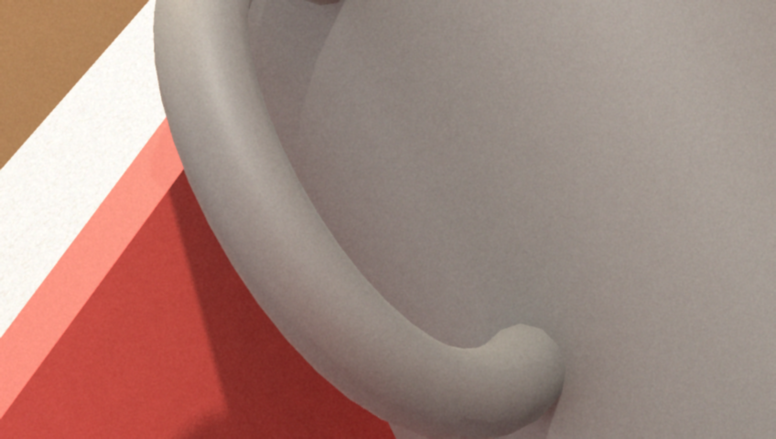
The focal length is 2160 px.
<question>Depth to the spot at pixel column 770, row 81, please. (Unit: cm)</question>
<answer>23.9</answer>
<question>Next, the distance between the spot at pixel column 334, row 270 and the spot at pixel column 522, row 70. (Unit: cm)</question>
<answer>3.8</answer>
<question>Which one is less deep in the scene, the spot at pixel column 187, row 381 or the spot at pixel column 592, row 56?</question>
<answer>spot at pixel column 592, row 56</answer>
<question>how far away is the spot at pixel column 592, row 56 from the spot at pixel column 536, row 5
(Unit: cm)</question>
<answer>0.8</answer>
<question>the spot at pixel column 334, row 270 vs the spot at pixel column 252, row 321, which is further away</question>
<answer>spot at pixel column 252, row 321</answer>
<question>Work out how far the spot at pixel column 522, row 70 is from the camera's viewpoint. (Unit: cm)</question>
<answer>23.8</answer>
